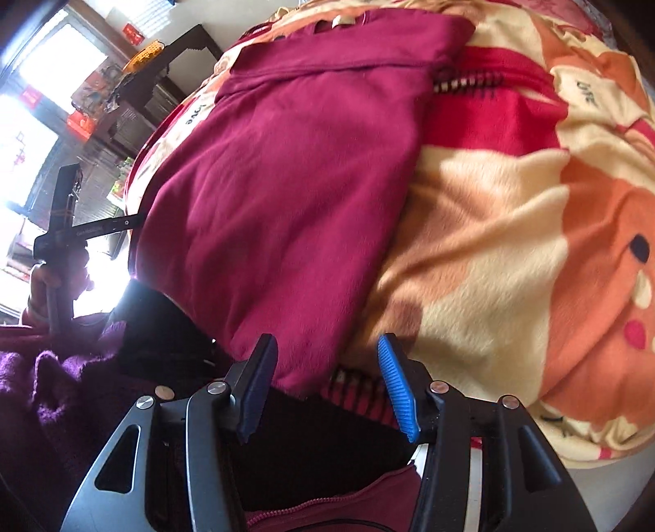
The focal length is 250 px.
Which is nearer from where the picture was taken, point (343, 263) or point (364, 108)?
point (343, 263)

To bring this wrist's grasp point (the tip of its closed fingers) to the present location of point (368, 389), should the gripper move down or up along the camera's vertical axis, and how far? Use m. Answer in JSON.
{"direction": "down", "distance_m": 0.030}

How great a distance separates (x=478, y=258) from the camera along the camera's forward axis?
0.378ft

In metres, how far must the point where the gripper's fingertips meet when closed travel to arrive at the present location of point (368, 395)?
0.041

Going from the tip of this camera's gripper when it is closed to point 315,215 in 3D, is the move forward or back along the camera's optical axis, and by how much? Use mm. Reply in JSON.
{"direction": "forward", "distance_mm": 36}

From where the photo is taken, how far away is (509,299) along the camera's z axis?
10.5cm

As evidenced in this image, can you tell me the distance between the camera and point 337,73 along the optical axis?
233 millimetres

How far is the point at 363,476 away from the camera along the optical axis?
161 millimetres

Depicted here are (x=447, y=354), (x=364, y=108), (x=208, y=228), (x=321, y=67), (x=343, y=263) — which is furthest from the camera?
(x=321, y=67)

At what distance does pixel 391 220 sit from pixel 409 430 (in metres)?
0.114

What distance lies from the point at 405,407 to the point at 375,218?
0.348ft

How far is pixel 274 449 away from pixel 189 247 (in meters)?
0.203

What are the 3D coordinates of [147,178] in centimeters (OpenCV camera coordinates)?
(-32.2, -17.1, 33.9)

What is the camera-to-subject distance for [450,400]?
66 mm

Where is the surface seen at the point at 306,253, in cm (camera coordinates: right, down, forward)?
(-1.4, -1.4, 16.0)

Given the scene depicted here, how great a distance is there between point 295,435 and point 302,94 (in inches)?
13.88

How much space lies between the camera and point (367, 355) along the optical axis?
0.424ft

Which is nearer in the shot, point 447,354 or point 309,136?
point 447,354

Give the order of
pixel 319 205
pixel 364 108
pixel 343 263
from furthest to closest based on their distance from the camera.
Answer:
pixel 364 108, pixel 319 205, pixel 343 263

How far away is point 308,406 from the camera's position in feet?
0.613

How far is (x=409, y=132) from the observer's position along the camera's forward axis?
15.6 centimetres

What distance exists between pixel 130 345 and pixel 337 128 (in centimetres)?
31.2

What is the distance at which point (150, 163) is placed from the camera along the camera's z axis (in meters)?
0.353

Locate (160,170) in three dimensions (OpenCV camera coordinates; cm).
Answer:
(-24.7, -15.4, 28.7)

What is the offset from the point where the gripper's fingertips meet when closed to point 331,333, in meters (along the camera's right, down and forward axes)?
(0.001, -0.005, 0.006)

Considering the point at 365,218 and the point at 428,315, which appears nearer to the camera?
the point at 428,315

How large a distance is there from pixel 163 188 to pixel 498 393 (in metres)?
0.390
